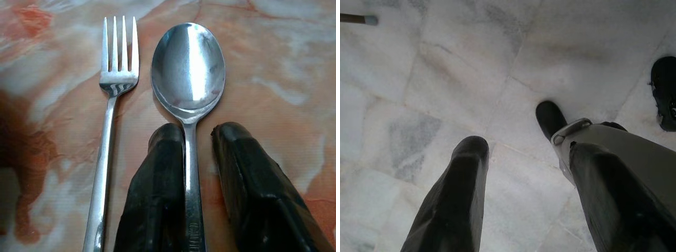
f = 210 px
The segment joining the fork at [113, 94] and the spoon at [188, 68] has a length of 4.6 cm.
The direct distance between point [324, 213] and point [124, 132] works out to 9.8 cm.
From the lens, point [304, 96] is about 11.7 cm away.
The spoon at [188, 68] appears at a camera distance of 12.0 cm.
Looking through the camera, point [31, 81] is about 13.0 cm away.
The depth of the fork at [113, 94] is 11.9 cm.
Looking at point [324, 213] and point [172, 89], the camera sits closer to point [324, 213].
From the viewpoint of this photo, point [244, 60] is 12.9 cm away.
